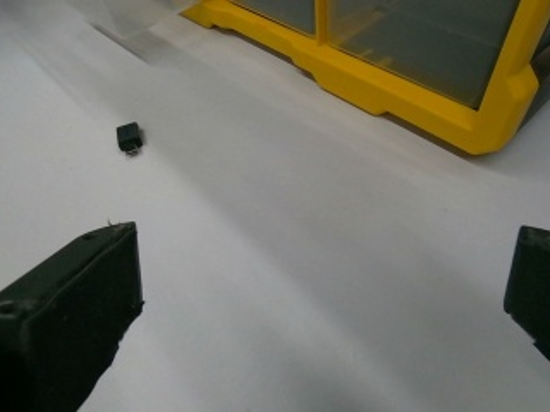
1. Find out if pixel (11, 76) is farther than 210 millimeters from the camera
Yes
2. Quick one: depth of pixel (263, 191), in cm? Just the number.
21.3
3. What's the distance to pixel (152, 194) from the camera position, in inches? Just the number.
8.7
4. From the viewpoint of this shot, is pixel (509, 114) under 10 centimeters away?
No
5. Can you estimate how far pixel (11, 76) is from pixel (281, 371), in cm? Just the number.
33.7
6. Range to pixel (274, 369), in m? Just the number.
0.154
